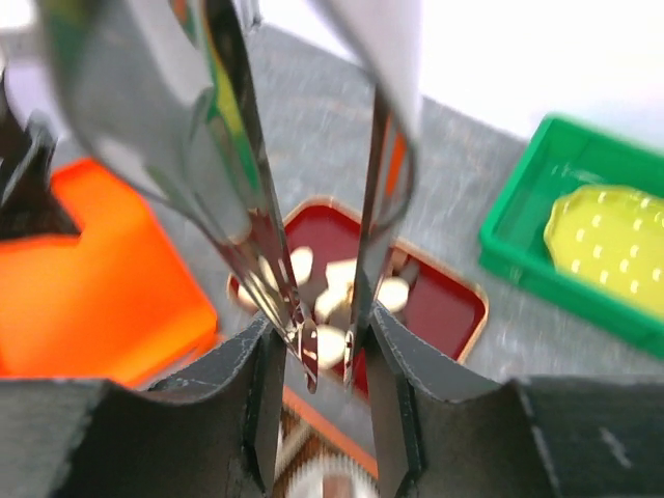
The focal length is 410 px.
The estimated depth of the point at 499,162 from the camera is 0.556m.
Ranking the point at 43,259 and the point at 598,439 by depth, the farther comes out as the point at 43,259.
In this image, the depth of the point at 300,274 is roughly 0.431m.
Between the point at 629,202 and the point at 470,366, the nearer to the camera turns out to be the point at 470,366.
